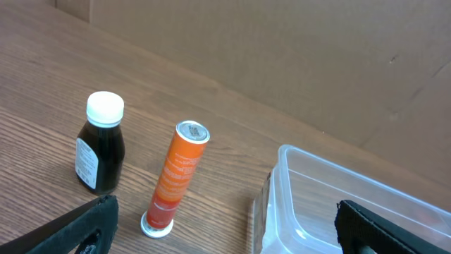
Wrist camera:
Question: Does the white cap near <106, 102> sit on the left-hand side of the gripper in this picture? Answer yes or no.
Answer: yes

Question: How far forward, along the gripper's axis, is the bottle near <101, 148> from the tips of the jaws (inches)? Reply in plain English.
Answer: The approach-axis offset between the TCP and the bottle near <101, 148> is 4 inches.

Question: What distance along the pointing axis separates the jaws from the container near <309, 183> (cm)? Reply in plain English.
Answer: In the gripper's forward direction, the gap from the tips to the container near <309, 183> measures 16 centimetres.

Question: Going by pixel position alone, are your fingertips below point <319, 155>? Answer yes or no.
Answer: Yes.

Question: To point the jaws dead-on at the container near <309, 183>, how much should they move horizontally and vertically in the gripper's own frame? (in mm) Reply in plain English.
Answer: In gripper coordinates, pointing the fingers straight at the container near <309, 183> calls for a shift of 106 millimetres to the right and 121 millimetres down.

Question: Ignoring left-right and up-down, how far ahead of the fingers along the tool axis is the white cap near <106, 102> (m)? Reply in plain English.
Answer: The axial distance from the jaws to the white cap near <106, 102> is 0.12 metres.

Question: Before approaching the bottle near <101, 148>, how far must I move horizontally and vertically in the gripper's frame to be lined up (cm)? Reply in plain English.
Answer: The alignment correction needed for the bottle near <101, 148> in the tool frame is 12 centimetres to the left and 4 centimetres down.

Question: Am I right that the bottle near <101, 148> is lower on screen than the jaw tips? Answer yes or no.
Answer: No.

